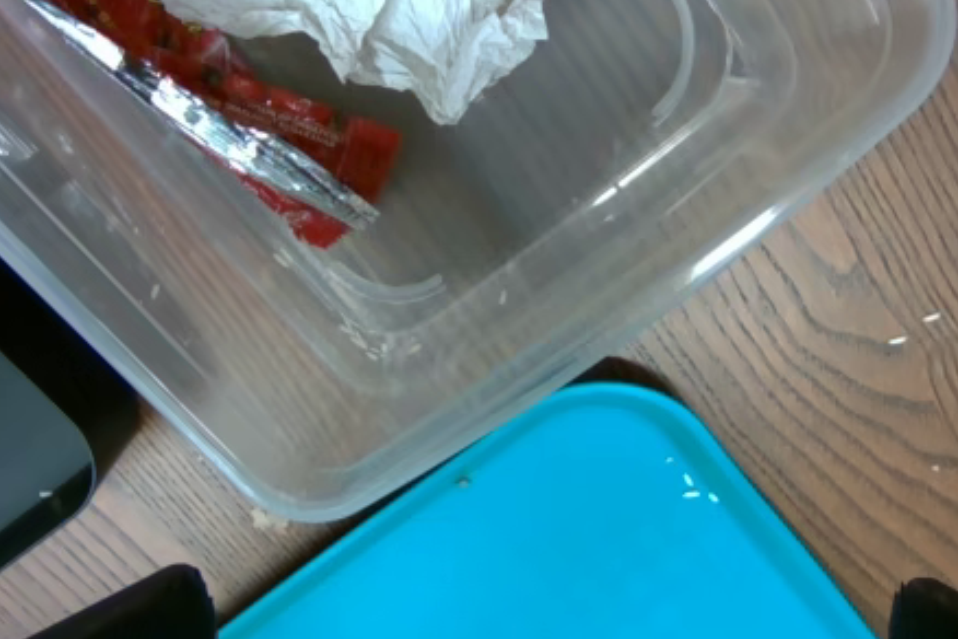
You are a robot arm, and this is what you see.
Q: Check the distance from my fingertips to the teal tray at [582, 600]. Answer in a sentence.
A: The distance from the fingertips to the teal tray is 0.21 metres.
